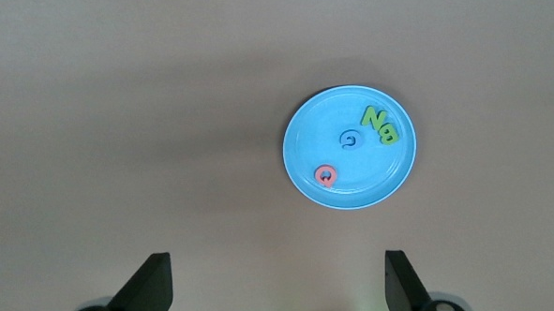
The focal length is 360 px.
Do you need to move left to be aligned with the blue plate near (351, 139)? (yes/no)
No.
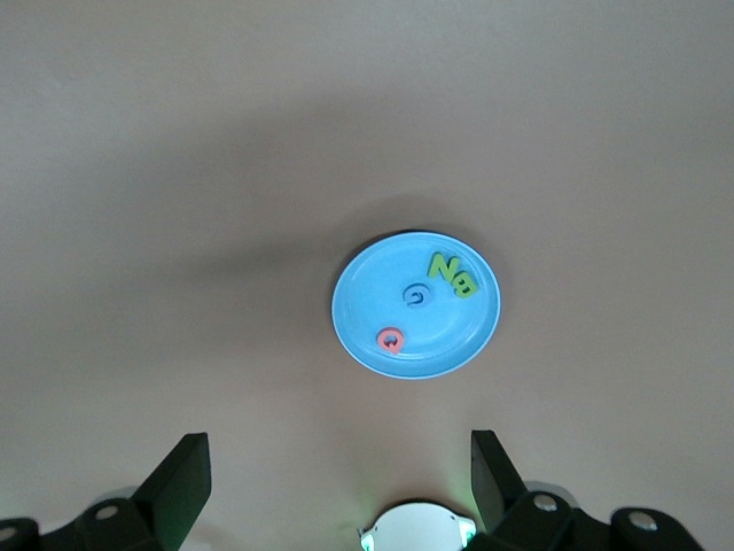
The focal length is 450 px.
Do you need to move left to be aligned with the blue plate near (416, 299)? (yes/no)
No.
